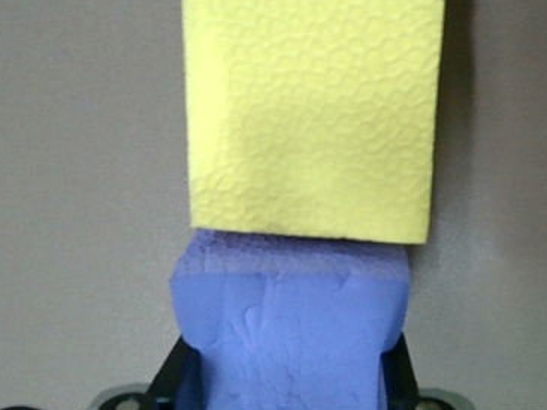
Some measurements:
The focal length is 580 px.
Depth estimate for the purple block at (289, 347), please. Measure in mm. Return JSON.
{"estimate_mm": 142}
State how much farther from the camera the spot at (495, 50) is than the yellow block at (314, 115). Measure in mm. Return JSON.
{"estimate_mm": 48}
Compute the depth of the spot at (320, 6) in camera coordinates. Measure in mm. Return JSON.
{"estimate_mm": 126}
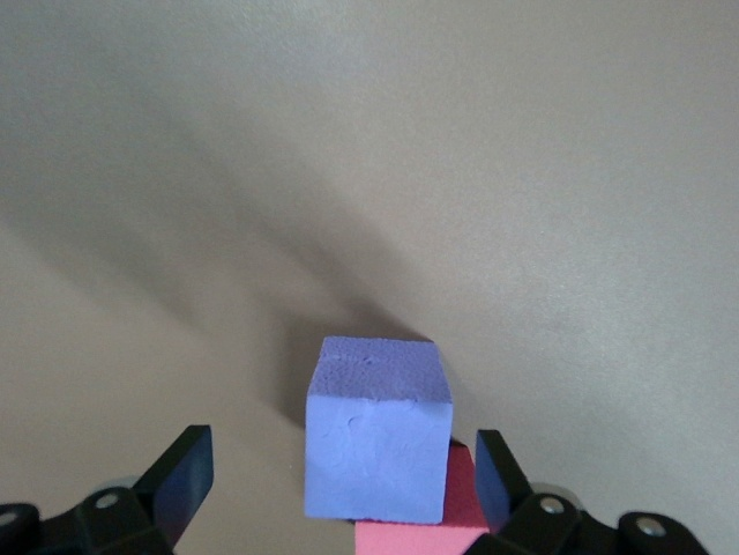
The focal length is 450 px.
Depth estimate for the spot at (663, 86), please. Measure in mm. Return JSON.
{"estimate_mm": 196}
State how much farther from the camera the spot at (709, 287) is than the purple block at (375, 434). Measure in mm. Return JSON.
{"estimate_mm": 42}
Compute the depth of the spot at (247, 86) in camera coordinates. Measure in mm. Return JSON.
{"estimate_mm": 200}
